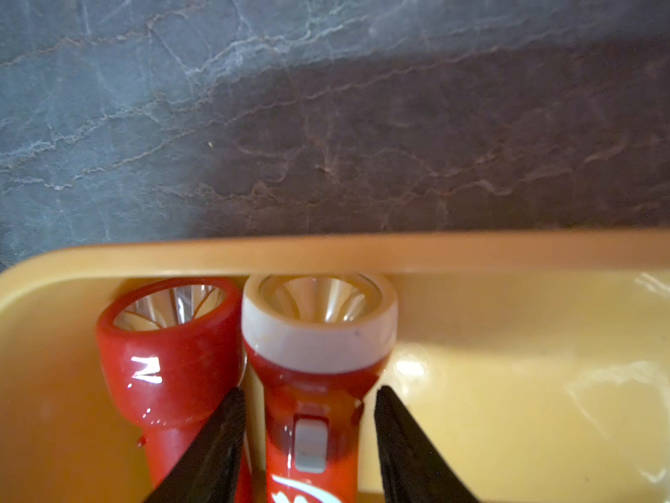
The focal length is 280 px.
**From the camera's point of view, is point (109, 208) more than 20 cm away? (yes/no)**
no

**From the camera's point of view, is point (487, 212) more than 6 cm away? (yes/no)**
yes

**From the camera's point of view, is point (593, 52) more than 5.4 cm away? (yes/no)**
yes

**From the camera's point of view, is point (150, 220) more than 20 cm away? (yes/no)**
no

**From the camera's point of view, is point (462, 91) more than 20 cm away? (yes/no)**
no

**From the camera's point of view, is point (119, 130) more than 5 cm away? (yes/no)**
yes

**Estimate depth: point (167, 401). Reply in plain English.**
The camera is 7.8 cm from point (167, 401).

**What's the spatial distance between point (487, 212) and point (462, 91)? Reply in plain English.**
I get 4.1 cm.

